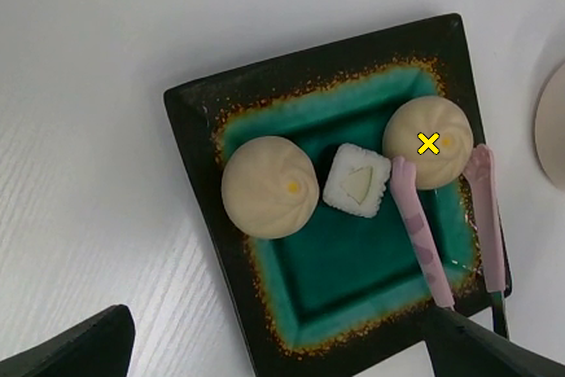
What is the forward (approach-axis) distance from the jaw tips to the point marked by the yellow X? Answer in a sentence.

The point marked by the yellow X is 173 millimetres ahead.

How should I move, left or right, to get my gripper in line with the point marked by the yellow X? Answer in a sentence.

I'm going with right.

